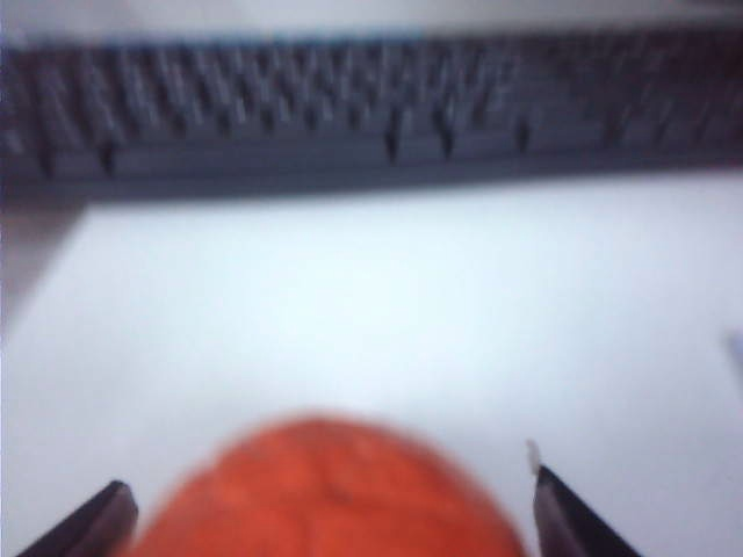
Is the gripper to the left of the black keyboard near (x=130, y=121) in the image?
no
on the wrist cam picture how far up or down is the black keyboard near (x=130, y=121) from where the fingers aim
up 28 mm
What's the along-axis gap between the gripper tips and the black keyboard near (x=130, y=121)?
172 mm
